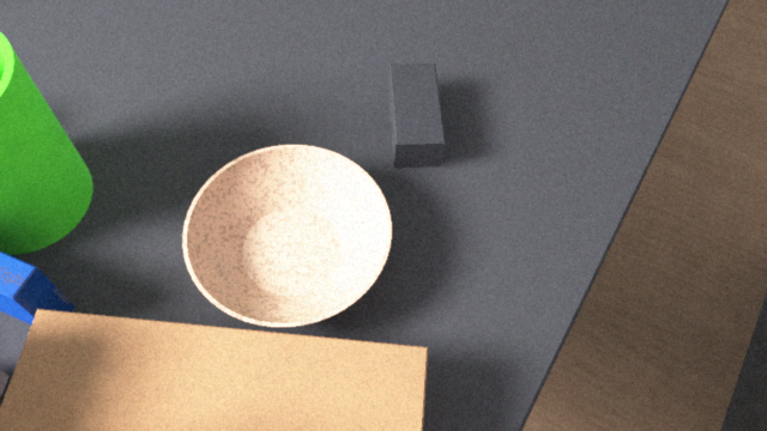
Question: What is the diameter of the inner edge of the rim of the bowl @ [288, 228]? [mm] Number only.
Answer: 105

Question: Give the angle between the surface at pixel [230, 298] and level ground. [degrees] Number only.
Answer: 47

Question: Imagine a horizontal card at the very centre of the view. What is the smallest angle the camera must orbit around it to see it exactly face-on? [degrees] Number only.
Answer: 30

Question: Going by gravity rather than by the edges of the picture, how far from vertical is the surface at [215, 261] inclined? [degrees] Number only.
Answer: 49

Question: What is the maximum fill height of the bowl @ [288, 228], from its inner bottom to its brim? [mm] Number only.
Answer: 25

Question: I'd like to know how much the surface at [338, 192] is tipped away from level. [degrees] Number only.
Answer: 41

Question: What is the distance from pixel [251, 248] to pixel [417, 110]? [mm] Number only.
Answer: 127

